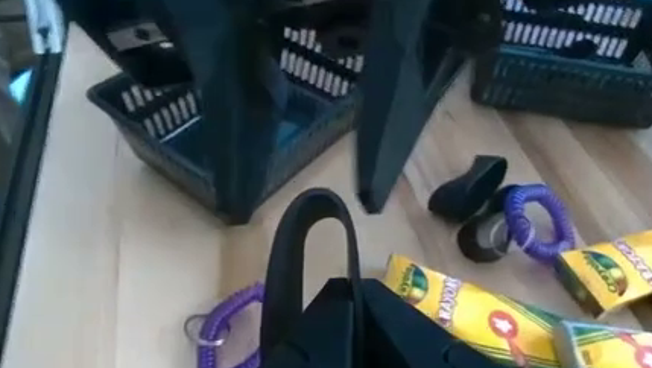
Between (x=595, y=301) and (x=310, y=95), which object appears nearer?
(x=595, y=301)

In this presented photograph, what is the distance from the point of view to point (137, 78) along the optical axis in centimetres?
20.4

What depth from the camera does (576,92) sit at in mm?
344

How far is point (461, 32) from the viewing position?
0.151 m

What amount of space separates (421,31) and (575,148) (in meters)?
0.267

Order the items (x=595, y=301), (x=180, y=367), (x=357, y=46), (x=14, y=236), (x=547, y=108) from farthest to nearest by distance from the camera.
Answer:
(x=547, y=108) → (x=14, y=236) → (x=595, y=301) → (x=180, y=367) → (x=357, y=46)

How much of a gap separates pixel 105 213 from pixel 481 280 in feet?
0.714

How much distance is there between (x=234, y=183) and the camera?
0.128 meters

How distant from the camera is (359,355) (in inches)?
3.31

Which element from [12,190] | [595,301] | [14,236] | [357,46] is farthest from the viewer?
[12,190]

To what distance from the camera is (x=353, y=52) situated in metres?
0.184

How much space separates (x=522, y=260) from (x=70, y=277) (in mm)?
247

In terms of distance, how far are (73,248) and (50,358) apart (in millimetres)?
64

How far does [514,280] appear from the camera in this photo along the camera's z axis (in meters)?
0.269

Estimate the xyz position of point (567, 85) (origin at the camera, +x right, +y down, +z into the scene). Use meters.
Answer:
(0.164, -0.066, 0.340)

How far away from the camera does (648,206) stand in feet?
1.031

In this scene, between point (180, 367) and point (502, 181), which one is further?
point (502, 181)

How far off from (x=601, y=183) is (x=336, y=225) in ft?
0.591

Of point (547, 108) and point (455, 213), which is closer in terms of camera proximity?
point (455, 213)

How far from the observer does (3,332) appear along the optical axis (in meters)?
0.231

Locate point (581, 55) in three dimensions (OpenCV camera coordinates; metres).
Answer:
(0.212, -0.106, 0.416)

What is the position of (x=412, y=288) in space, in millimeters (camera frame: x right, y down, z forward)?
(42, 51, 239)

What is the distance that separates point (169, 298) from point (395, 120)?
0.177m
